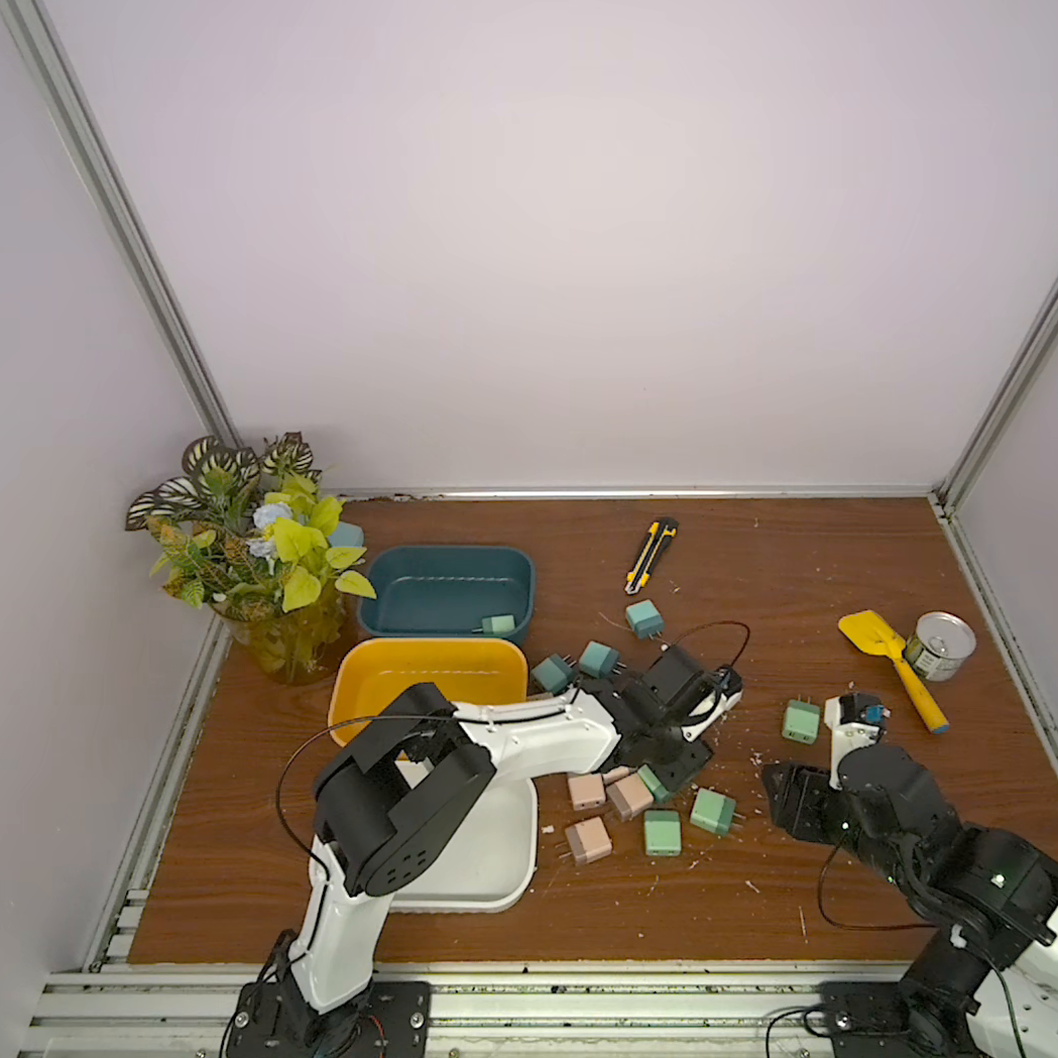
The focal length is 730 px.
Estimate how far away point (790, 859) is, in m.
0.859
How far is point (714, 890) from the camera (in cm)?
83.4
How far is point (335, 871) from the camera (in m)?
0.537
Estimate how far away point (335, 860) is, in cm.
53.6
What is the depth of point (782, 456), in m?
1.173
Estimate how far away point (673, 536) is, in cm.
116.6
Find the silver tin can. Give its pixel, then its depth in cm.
(941, 640), 97.5 cm
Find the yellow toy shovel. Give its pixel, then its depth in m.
(862, 629), 1.048 m
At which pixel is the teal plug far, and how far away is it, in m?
(644, 618), 1.044 m
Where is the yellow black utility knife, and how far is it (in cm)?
(661, 531), 115.9 cm
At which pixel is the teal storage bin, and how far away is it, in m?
(408, 590), 1.100 m
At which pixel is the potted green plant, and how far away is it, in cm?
(248, 540), 87.0 cm
